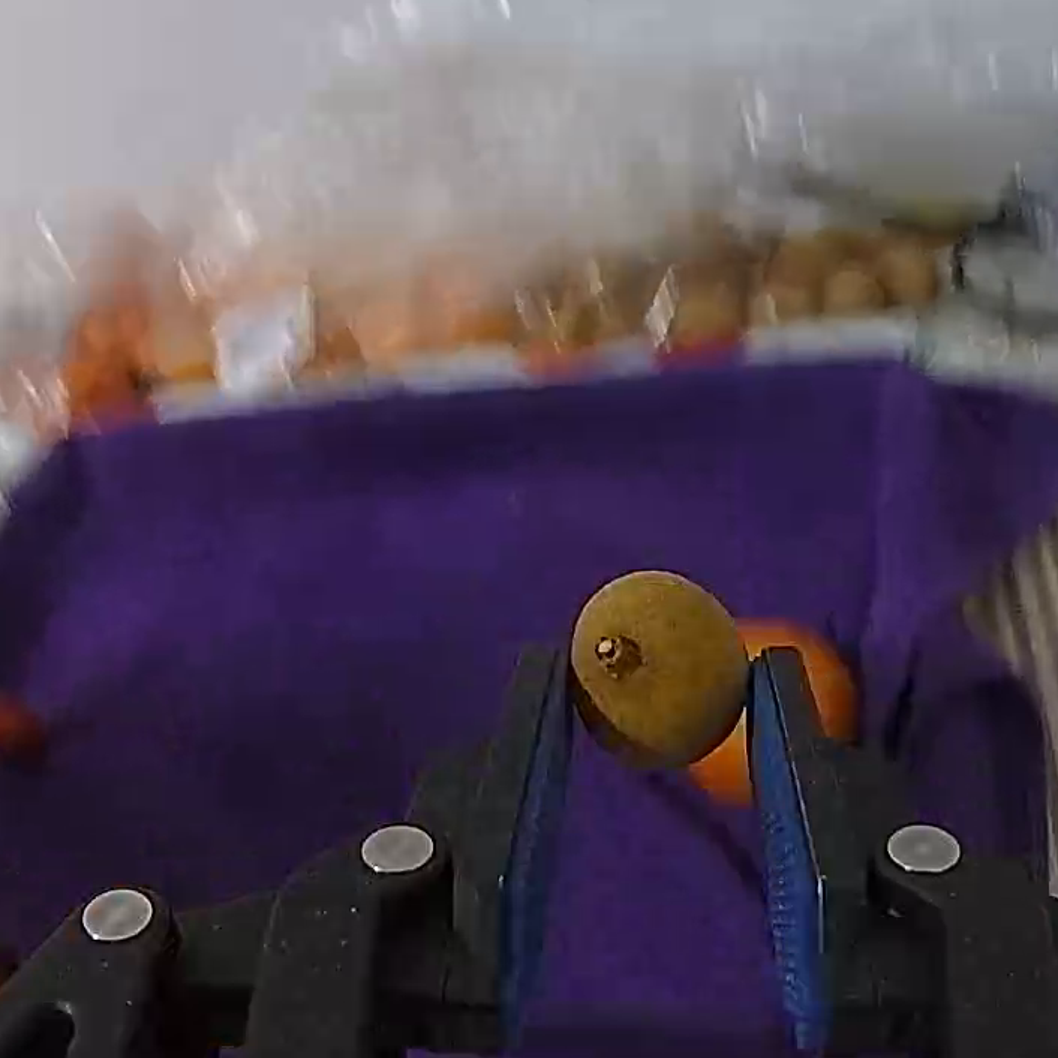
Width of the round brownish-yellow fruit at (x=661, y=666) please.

2.1cm

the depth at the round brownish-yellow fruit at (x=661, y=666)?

10.8cm

